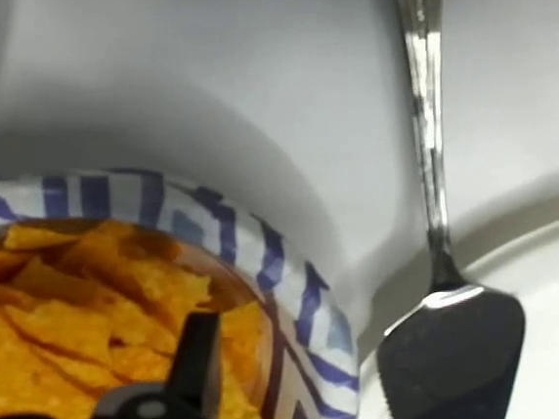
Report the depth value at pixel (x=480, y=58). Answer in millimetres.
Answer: 199 mm
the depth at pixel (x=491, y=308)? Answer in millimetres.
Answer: 213 mm
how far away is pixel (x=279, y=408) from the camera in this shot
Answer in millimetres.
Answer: 212 mm
